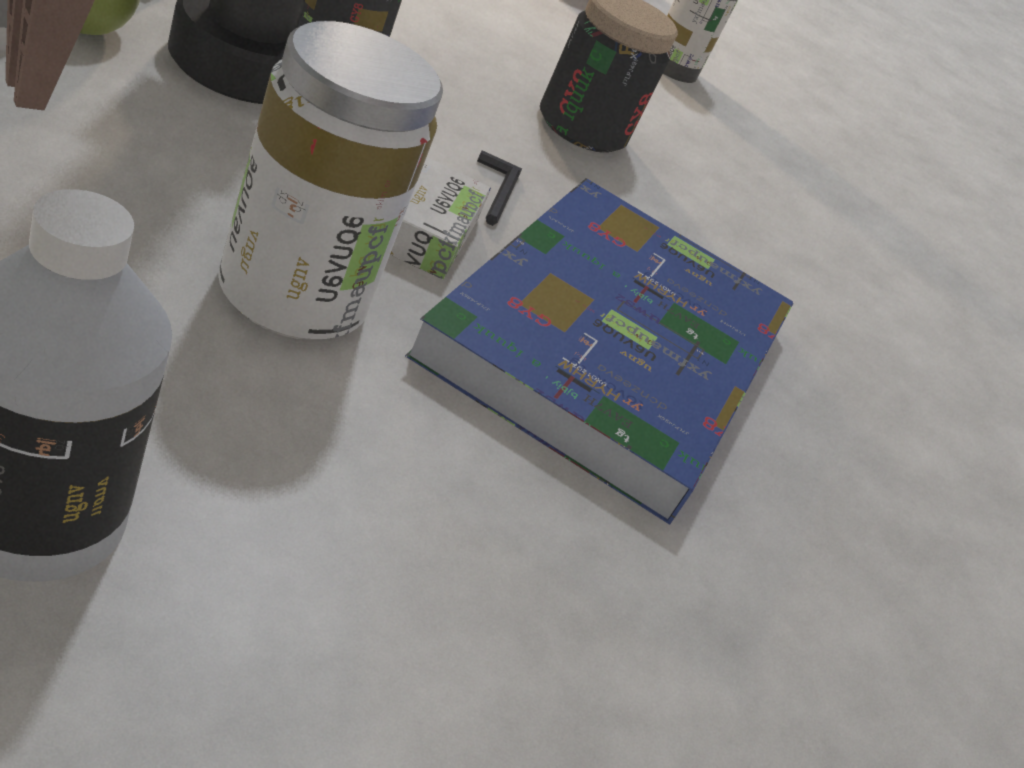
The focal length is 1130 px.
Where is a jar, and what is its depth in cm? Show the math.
Location: (608, 73)
Opposite edges: (563, 50), (651, 93)
Apparent span = √((651 - 563)² + (93 - 50)²) = 98 px
Physical span ≈ 7.4 cm
Distance = focal length · physical span / apparent span = 1130 · 7.4 / 98 = 85.3 cm
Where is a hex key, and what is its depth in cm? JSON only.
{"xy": [505, 186], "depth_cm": 75.9}
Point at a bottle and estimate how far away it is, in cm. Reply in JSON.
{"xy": [74, 386], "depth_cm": 35.8}
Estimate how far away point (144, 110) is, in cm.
67.8
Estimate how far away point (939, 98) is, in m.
1.337
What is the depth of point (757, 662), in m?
0.524
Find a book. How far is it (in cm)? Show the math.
Location: (608, 343)
Opposite edges: (490, 260), (733, 414)
Apparent span = √((733 - 490)² + (414 - 260)²) = 288 px
Physical span ≈ 16.2 cm
Distance = focal length · physical span / apparent span = 1130 · 16.2 / 288 = 63.6 cm
